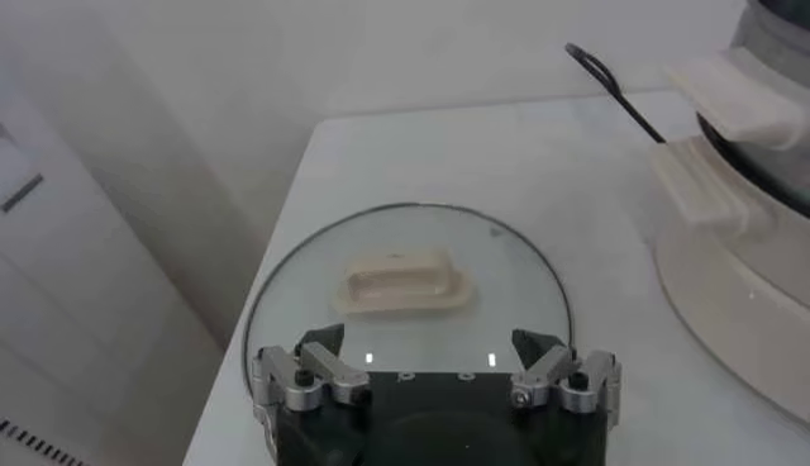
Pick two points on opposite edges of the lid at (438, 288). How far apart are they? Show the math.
Physical size ≈ 27.0 cm
Edge pixels: (263, 288), (561, 288)
Size in the image = 561 - 263 = 298 px
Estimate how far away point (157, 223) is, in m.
0.759
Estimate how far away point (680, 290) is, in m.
0.316
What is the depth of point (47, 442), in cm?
45.1
